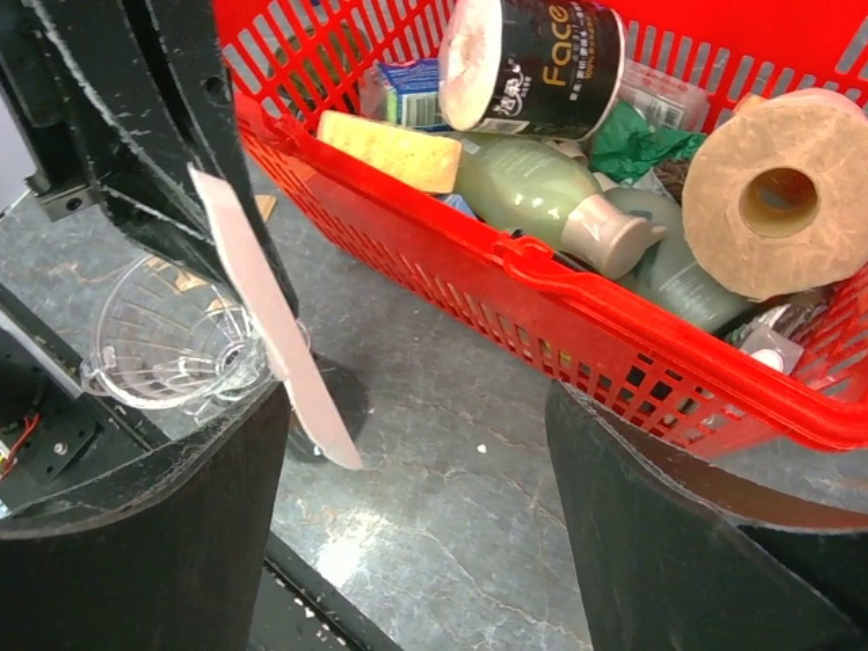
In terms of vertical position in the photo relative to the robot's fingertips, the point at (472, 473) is further down.
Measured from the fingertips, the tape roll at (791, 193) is 12.4 in away.
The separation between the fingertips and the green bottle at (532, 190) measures 12.3 in.
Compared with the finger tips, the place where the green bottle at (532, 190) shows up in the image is higher.
